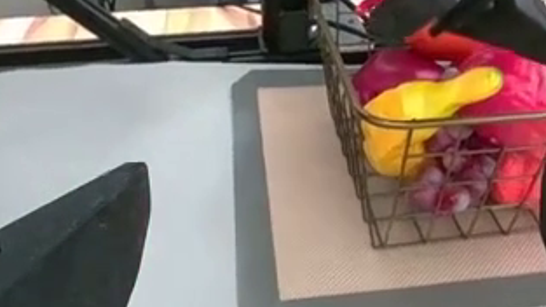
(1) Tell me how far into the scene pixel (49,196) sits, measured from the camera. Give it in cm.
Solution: 43.1 centimeters.
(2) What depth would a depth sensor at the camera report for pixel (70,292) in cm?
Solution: 8.0 centimeters.
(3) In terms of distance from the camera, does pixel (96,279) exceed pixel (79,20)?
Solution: No.
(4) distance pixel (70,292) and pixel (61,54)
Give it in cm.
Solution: 55.0 centimeters.
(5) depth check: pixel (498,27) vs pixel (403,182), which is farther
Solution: Pixel (403,182).
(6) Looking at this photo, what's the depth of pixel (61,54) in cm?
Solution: 58.3 centimeters.
